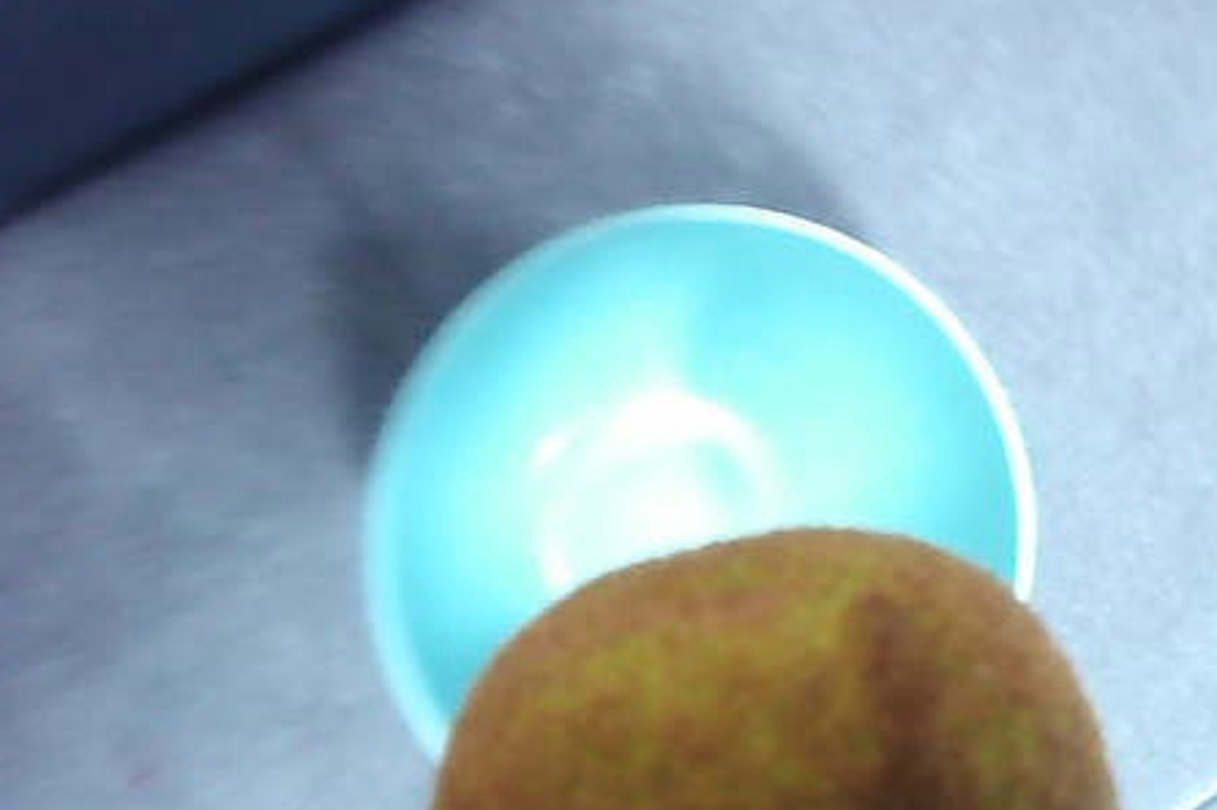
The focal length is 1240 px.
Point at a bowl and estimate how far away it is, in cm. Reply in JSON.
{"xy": [519, 470], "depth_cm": 26.7}
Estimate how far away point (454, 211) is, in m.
0.263
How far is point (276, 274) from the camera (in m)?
0.256
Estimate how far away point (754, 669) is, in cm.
8.4
